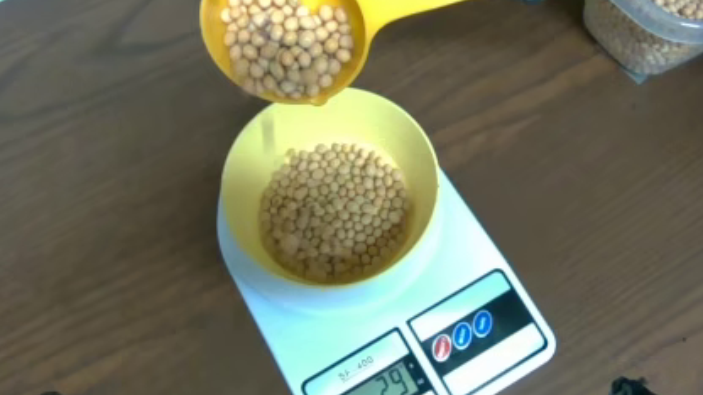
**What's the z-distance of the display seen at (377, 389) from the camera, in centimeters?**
~31.7 centimeters

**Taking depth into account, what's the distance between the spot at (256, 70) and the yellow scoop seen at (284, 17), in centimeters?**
~2.3 centimeters

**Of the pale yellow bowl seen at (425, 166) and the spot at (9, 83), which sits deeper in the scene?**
the spot at (9, 83)

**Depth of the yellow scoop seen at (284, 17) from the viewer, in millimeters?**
~209 millimeters

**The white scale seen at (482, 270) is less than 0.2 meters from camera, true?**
no

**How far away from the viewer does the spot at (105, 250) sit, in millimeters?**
~382 millimeters

